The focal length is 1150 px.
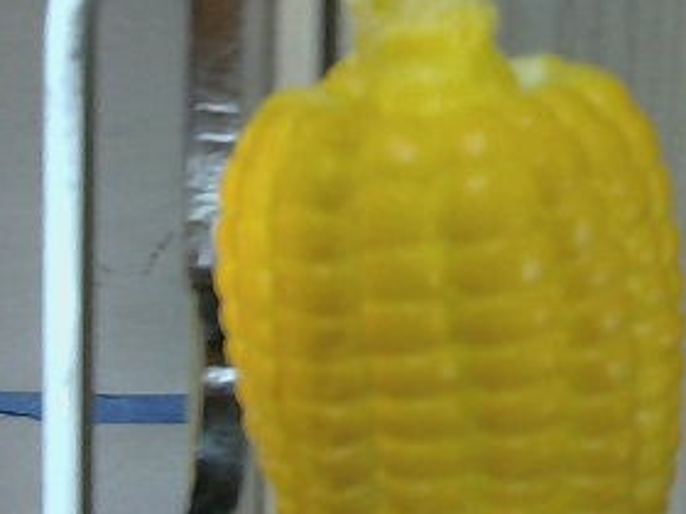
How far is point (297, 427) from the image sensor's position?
120mm

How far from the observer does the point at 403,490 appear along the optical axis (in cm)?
11.8

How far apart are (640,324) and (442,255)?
0.02 m

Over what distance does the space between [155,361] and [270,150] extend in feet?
0.99

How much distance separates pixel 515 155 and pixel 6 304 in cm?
32.1

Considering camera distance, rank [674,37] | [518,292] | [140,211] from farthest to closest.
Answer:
[140,211] > [674,37] > [518,292]

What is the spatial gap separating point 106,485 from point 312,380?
319 millimetres

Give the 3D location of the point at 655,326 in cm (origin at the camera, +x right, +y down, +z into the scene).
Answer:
(3.3, 0.7, 12.0)

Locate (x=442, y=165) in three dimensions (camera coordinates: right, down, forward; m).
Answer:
(0.010, -0.009, 0.110)

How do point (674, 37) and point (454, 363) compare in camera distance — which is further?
point (674, 37)

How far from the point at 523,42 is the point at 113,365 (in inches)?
7.63

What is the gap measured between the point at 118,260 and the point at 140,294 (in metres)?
0.01

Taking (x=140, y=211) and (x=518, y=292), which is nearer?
(x=518, y=292)

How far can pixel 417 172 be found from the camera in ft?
0.36

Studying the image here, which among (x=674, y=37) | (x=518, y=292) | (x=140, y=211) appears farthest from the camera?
(x=140, y=211)

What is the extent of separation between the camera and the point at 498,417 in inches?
4.52

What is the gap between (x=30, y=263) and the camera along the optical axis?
39.9 cm

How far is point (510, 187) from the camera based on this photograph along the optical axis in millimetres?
110

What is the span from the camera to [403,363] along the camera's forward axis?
11.3 cm

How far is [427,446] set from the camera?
0.12 meters

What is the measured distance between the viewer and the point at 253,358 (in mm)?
122

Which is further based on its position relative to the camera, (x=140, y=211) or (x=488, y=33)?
(x=140, y=211)

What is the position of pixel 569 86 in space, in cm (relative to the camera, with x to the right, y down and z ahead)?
(2.4, -1.8, 12.0)
